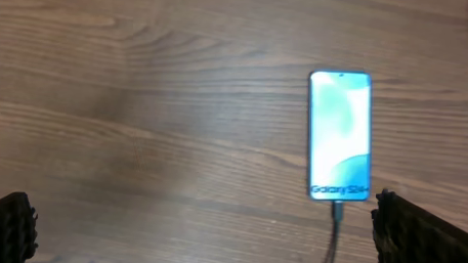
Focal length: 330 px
Operator: The phone — how long is it? (Unit: centimetres) Round it. Digits only.
Robot: 16
Operator: How wide do my fingers need to spread to hold the phone? (Unit: centimetres) Round it. Digits only.
Robot: 8
Operator: Compute the depth of the phone in camera coordinates. (Unit: centimetres) Round it. Digits only.
Robot: 41
